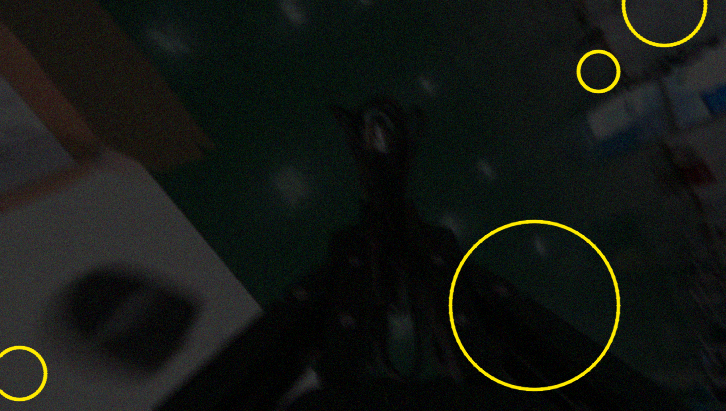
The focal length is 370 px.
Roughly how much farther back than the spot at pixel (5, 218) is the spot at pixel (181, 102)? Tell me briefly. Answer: 164 millimeters behind.
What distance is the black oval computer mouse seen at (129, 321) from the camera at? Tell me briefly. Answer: The camera is 386 millimeters from the black oval computer mouse seen at (129, 321).
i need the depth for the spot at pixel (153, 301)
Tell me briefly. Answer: It's roughly 406 millimeters from the lens.
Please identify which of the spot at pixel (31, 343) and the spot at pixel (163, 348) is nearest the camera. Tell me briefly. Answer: Looks like the spot at pixel (31, 343).
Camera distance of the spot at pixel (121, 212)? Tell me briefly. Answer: Depth: 415 millimeters.
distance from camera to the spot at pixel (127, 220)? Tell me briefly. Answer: I'd say 417 millimeters.
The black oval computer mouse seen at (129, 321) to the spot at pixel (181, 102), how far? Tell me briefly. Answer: Best guess: 295 millimeters.
